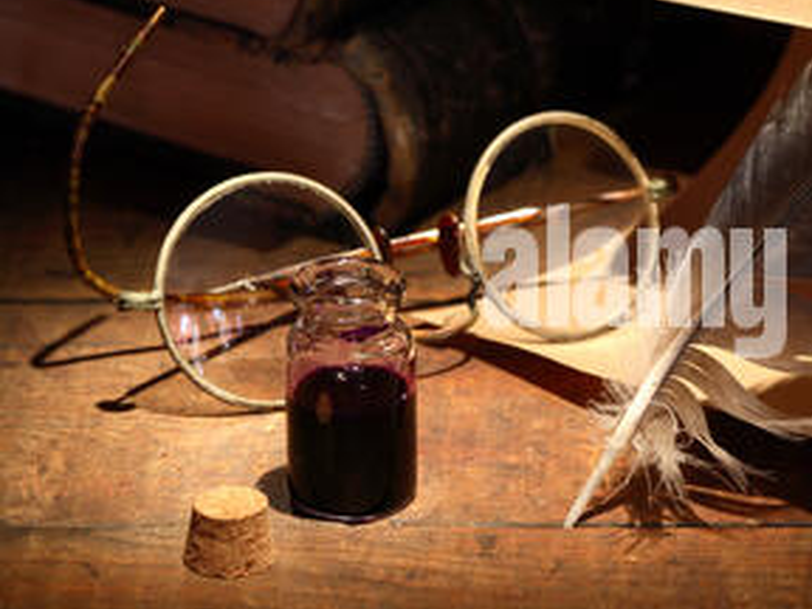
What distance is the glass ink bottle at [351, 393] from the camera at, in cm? 45.7cm
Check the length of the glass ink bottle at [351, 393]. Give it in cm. 5.1cm
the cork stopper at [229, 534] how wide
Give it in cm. 1.7cm
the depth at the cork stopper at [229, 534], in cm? 44.1cm
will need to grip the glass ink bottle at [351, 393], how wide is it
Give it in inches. 0.9in
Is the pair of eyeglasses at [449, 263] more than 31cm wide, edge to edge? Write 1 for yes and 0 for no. 0
